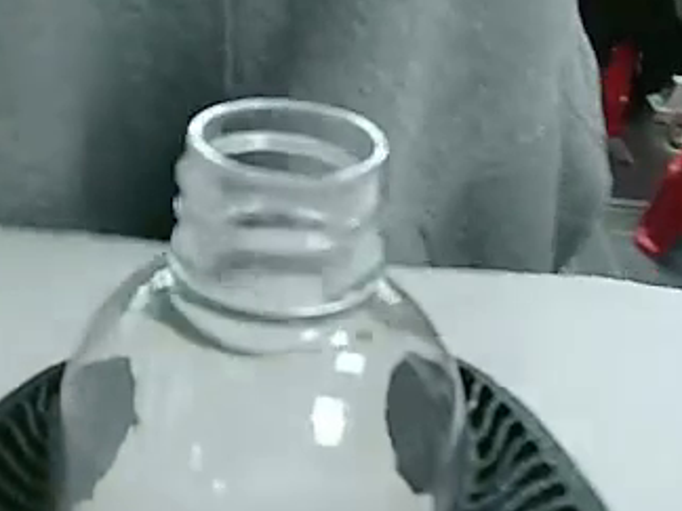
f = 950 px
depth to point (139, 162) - 396 millimeters.
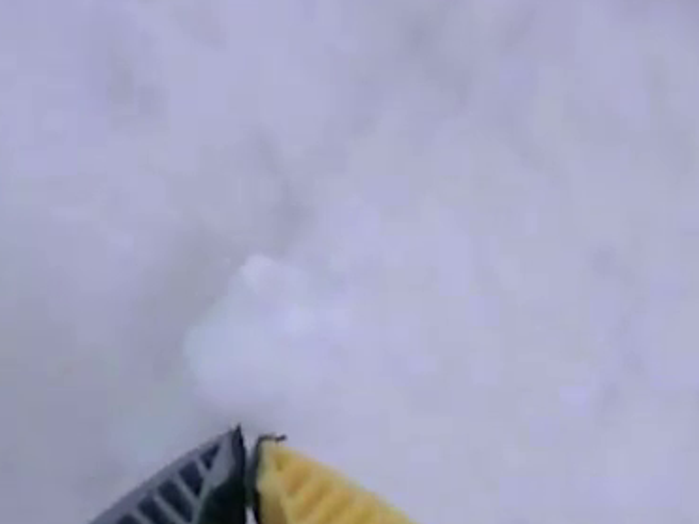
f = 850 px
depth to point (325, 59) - 135 millimeters.
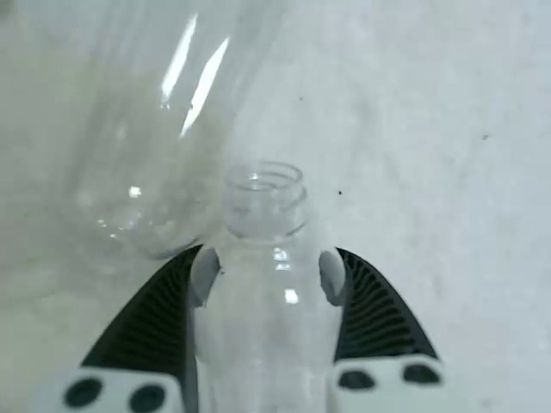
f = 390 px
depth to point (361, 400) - 72 millimeters.
